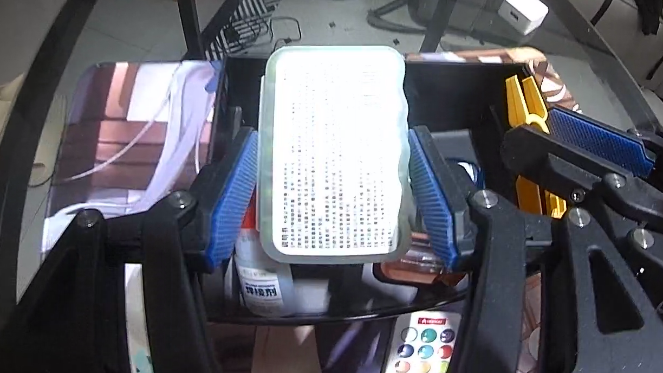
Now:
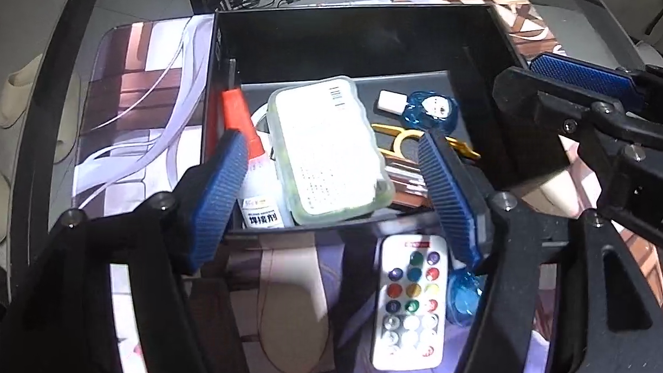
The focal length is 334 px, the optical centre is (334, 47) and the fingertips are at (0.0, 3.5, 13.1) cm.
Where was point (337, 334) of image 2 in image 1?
out of view
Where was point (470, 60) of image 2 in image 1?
[496, 124]
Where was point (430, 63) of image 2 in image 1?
[452, 122]
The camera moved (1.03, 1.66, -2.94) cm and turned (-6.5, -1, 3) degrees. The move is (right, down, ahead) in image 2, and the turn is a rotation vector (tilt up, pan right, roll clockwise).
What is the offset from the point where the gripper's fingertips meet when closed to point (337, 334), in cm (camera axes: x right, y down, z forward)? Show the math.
Same point in image 1: out of view, so can't triangulate
Estimated depth ≈ 13.2 cm
Right of the camera ≈ 0.1 cm
Down from the camera ≈ 15.7 cm
Offset = (right, down, depth) - fingertips = (0.1, 15.7, 13.2) - (0.0, 3.5, 13.1) = (0.1, 12.2, 0.1) cm
Would closing now pinch that exact spot? no
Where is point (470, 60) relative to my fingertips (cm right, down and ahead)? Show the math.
Same point in image 1: (496, 124)
Lens distortion: too large to triangulate
Estimated depth ≈ 22.9 cm
Right of the camera ≈ 9.9 cm
Down from the camera ≈ 1.0 cm
Offset = (right, down, depth) - fingertips = (9.9, 1.0, 22.9) - (0.0, 3.5, 13.1) = (9.9, -2.5, 9.8) cm
Would closing now pinch that exact spot? no
